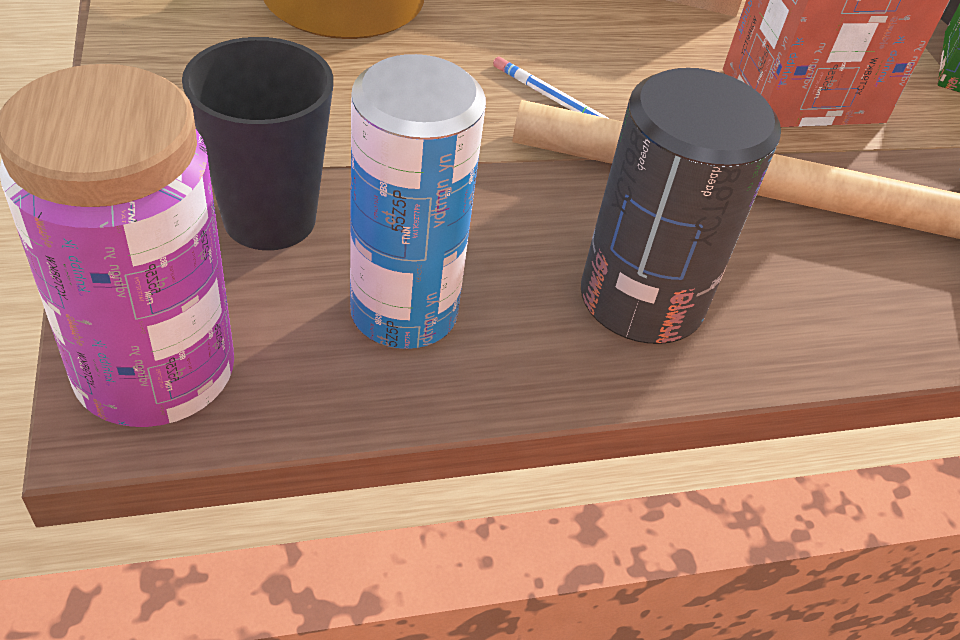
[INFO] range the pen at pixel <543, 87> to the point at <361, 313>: 23.1 cm.
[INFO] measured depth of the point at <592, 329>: 48.4 cm.
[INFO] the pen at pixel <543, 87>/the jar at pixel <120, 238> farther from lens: The pen.
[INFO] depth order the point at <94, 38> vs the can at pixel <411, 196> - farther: The point at <94, 38>.
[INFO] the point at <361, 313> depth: 45.1 cm.
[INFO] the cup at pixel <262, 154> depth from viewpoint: 44.0 cm.
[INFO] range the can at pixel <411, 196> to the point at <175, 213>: 9.3 cm.
